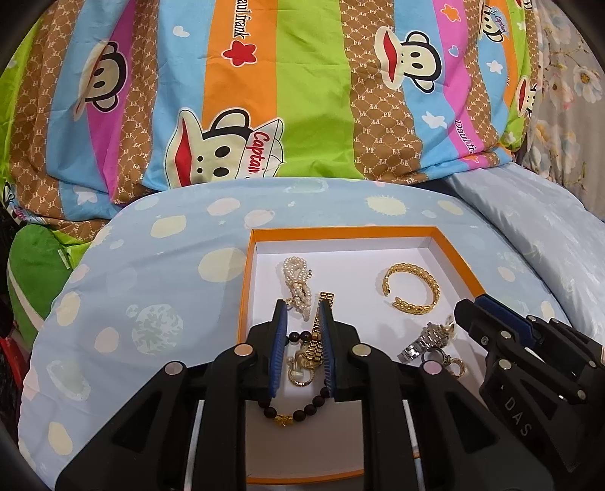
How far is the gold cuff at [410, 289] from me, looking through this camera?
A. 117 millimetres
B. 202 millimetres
B.
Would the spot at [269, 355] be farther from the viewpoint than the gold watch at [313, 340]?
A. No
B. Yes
A.
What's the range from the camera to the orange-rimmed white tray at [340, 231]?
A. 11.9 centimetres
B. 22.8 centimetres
B.
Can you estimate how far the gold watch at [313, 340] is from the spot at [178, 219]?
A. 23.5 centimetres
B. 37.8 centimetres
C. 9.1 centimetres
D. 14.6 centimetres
A.
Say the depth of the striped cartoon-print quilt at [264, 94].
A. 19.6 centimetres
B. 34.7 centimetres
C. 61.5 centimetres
B.
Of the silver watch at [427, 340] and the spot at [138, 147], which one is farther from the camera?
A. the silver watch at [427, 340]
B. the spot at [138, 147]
B.
